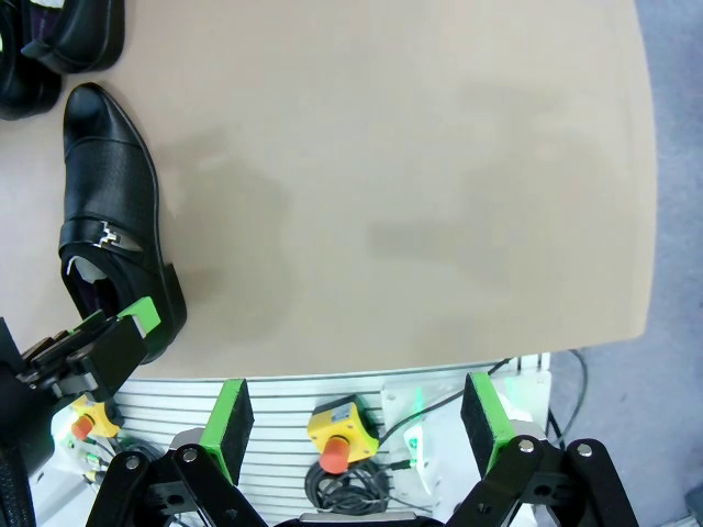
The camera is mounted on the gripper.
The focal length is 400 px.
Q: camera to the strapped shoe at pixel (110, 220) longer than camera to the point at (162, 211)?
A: no
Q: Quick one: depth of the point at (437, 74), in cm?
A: about 28.1 cm
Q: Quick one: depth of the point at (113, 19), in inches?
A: about 10.6 in
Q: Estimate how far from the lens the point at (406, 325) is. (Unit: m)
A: about 0.358 m
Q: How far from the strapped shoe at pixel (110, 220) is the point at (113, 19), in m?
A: about 0.194 m
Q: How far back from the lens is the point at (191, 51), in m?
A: about 0.296 m
